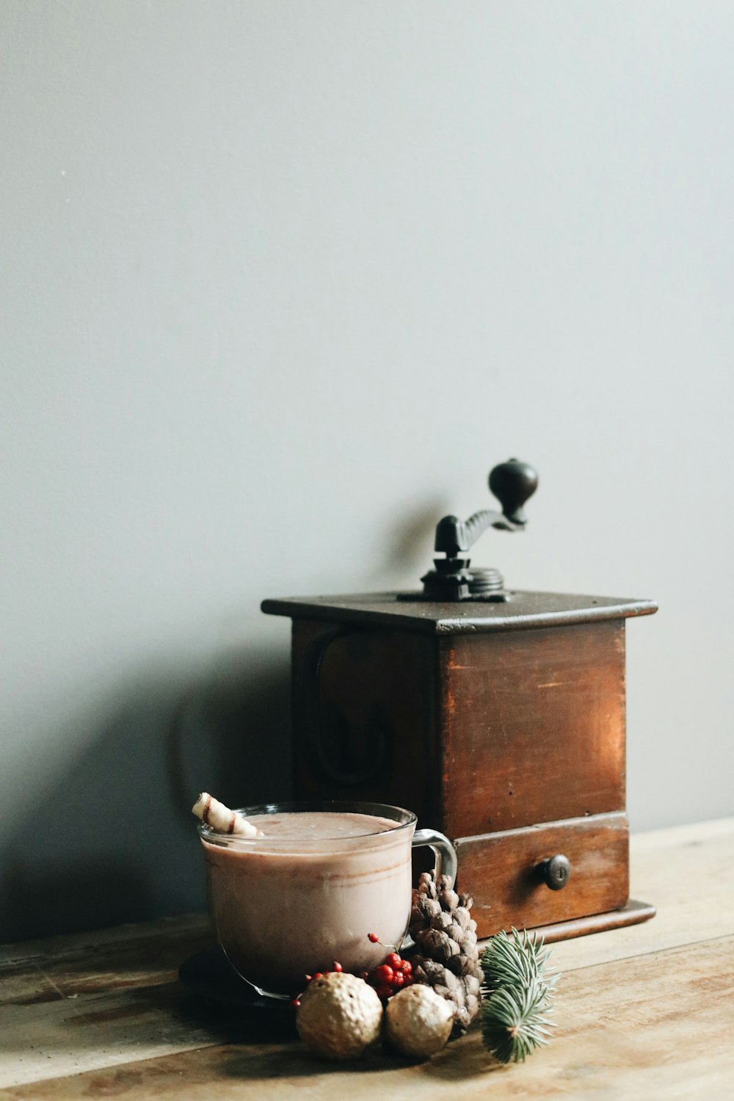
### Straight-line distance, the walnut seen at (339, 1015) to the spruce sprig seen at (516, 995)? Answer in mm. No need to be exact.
~79 millimetres

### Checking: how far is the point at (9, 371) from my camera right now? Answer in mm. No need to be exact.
948 millimetres.

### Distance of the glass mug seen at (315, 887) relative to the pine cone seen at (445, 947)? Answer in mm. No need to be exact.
~65 millimetres

